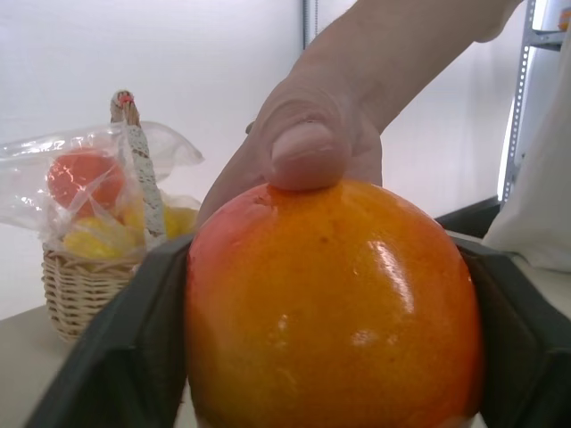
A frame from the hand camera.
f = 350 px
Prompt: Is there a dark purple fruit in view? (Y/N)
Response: N

Prompt: Where in the image can you see any fruit?
Response: (330,304)

